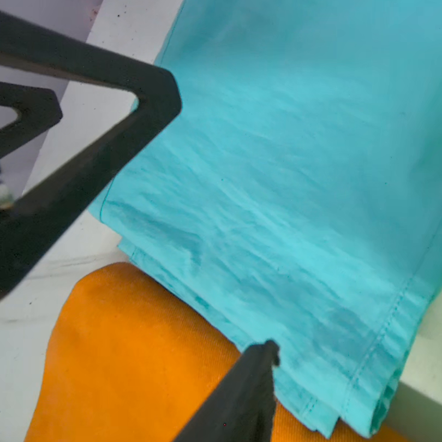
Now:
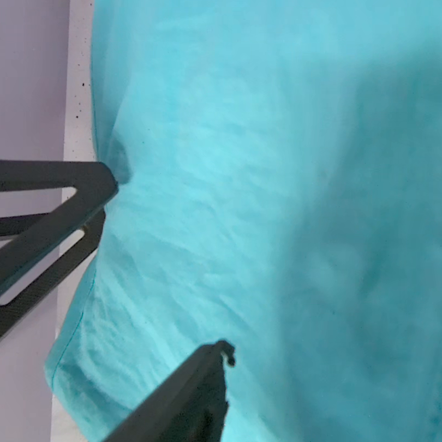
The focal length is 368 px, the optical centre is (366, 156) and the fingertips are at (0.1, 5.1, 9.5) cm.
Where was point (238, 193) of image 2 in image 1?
[327, 112]
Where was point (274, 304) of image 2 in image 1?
[344, 176]
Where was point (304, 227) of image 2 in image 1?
[379, 139]
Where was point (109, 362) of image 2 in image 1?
[170, 203]
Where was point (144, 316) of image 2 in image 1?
[220, 176]
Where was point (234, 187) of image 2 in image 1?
[324, 109]
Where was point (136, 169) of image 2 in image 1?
[227, 76]
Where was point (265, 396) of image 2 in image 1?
[334, 217]
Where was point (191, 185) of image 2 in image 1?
[282, 100]
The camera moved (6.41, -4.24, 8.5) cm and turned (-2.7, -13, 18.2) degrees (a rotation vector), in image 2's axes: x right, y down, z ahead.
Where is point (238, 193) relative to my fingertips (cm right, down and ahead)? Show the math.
In image 1: (327, 112)
Lens distortion: small
Corrected for the turn = (327, 112) rotated by (2.7, 13, -18.2) degrees = (395, 96)
Disparity in x = 395 - 238 = 157 px
Pixels from centre = 395 - 366 = 29 px
Depth = (focal length × move right - pixels from centre × move ahead) / disparity = (368 × 6.41 - 29 × 8.5) / 157 = (2358.88 - 246.5) / 157 = 2112.38 / 157 = 13.5 cm
Right of the camera = (x - centre x) × depth / focal length = (238 - 366) × 13.5 / 368 = -4.7 cm
Down from the camera = (y - centre y) × depth / focal length = (193 - 156) × 13.5 / 368 = 1.4 cm
Offset = (right, down, depth) - fingertips = (-4.7, 1.4, 13.5) - (0.1, 5.1, 9.5) = (-4.8, -3.7, 4.0) cm
Between the fingers? no
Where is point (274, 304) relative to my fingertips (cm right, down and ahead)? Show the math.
In image 1: (344, 176)
Lens distortion: small
Corrected for the turn = (344, 176) rotated by (2.7, 13, -18.2) degrees = (431, 152)
Disparity in x = 431 - 274 = 157 px
Pixels from centre = 431 - 366 = 65 px
Depth = (focal length × move right - pixels from centre × move ahead) / disparity = (368 × 6.41 - 65 × 8.5) / 157 = (2358.88 - 552.5) / 157 = 1806.38 / 157 = 11.5 cm
Right of the camera ≈ -2.9 cm
Down from the camera ≈ 4.3 cm
Offset = (right, down, depth) - fingertips = (-2.9, 4.3, 11.5) - (0.1, 5.1, 9.5) = (-3.0, -0.8, 2.0) cm
Between the fingers? no
